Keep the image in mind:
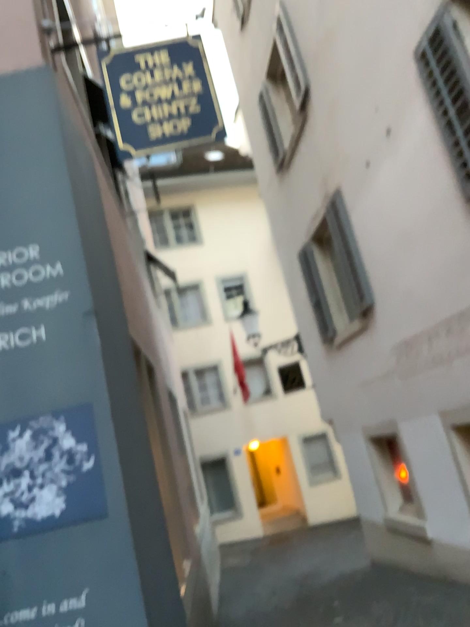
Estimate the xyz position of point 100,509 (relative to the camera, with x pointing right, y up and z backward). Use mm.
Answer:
(-588, -892, -2336)

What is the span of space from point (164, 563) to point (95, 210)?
2103mm

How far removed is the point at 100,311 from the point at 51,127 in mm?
1072

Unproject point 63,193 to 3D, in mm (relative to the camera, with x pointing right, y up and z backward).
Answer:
(-900, 599, -2805)

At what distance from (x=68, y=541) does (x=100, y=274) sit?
4.46 ft

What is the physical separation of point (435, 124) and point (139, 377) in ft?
10.6

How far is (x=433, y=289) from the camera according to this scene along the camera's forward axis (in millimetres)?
4879

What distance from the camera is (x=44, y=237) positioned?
2.73 m

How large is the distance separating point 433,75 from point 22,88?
120 inches

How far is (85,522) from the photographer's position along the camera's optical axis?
232cm

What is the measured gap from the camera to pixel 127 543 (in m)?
2.28

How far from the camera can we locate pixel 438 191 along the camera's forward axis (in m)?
4.50

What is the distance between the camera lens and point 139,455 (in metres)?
2.84

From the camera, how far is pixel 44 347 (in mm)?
2557

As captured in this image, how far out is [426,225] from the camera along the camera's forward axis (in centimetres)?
478

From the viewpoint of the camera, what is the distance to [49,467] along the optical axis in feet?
7.82

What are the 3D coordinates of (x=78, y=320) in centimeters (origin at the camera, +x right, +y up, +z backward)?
(-76, -7, -258)
